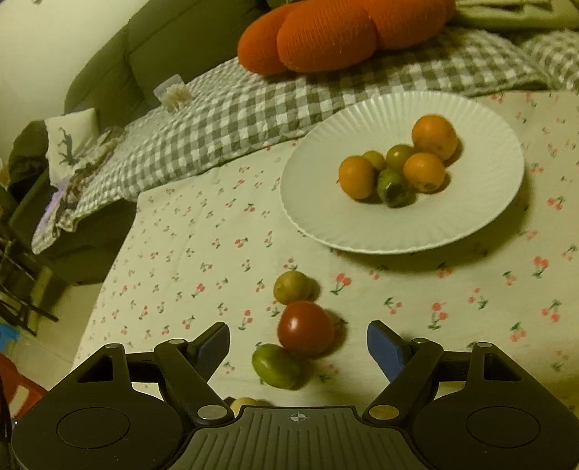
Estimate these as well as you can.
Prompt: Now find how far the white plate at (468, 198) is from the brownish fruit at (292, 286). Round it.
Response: About 15 cm, straight-line.

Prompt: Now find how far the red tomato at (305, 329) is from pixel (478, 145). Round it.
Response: About 21 cm, straight-line.

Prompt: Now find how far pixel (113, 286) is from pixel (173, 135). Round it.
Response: About 27 cm, straight-line.

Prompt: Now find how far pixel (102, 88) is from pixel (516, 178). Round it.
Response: About 135 cm, straight-line.

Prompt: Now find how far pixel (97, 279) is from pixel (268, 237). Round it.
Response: About 113 cm, straight-line.

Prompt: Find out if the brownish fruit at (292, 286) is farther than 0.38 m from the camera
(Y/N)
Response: N

